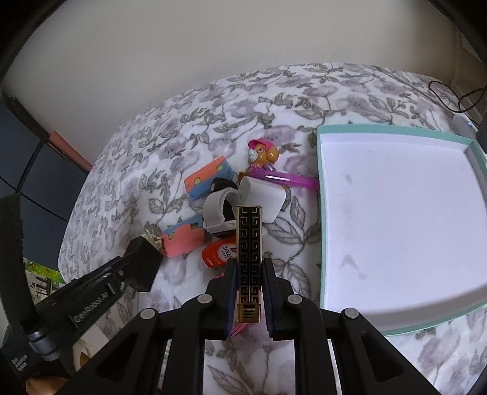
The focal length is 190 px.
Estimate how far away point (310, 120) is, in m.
0.25
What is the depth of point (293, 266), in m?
0.18
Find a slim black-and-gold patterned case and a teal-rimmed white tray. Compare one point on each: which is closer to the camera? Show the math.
Slim black-and-gold patterned case: at (250, 258), depth ≈ 11.0 cm
Teal-rimmed white tray: at (401, 223), depth ≈ 14.9 cm
Comparison: 11.0 < 14.9
Answer: slim black-and-gold patterned case
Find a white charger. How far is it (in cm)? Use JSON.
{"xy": [263, 199], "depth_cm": 17.8}
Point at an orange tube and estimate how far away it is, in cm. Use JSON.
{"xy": [217, 252], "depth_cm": 19.2}
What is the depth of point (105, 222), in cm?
34.9
